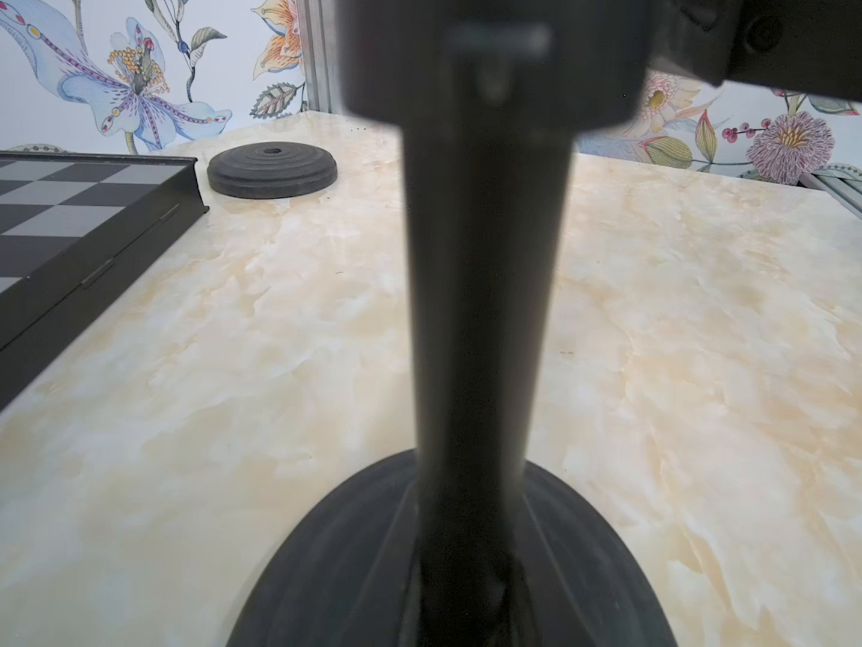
Q1. Give the sideways, vertical and forward/back distances from the fingertips to the disc. Give it in millimeters. Digits only. Use signs: + is right and down and forward.
A1. [-168, -7, 291]

